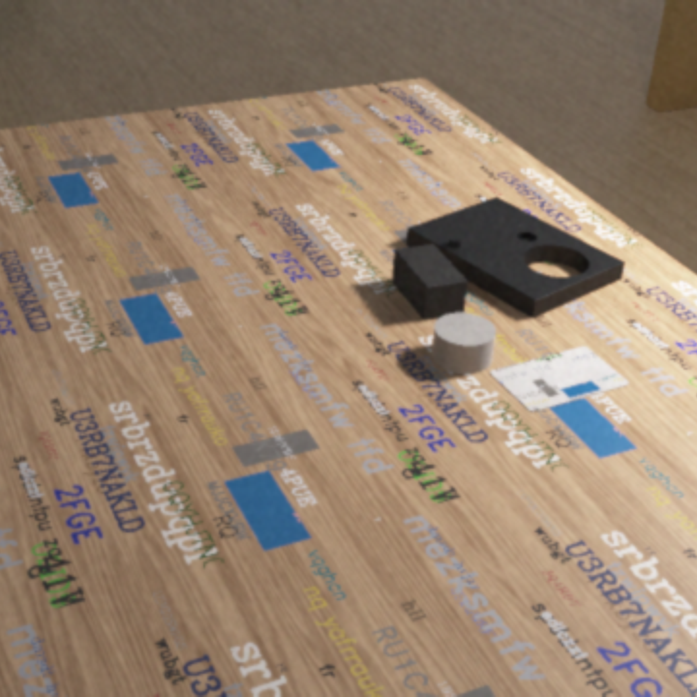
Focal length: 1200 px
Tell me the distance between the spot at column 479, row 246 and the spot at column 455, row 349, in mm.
166 millimeters

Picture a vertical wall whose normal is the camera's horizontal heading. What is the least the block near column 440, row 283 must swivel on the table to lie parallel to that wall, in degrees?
69 degrees

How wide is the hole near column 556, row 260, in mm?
54 millimeters

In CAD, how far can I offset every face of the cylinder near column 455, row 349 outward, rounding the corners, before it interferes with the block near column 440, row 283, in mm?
31 millimeters

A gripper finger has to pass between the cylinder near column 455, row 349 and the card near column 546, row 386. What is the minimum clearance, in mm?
5 millimeters

